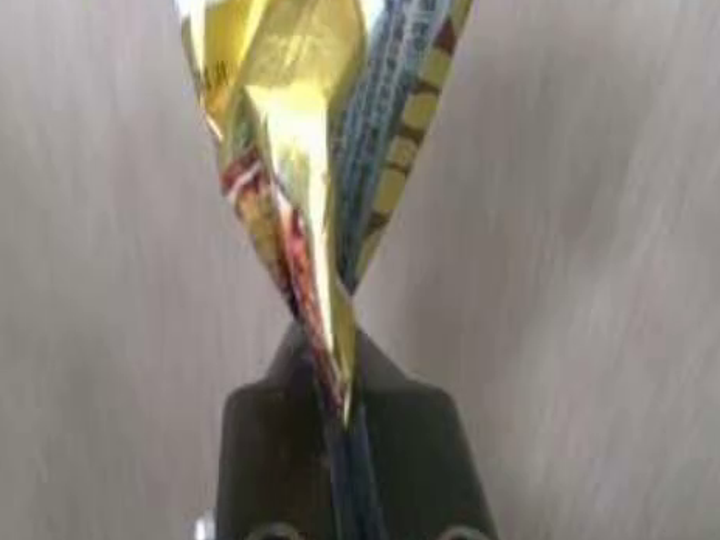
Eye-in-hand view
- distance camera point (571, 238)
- 194mm
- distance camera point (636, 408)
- 190mm
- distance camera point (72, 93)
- 208mm
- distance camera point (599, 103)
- 198mm
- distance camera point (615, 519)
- 187mm
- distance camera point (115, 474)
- 181mm
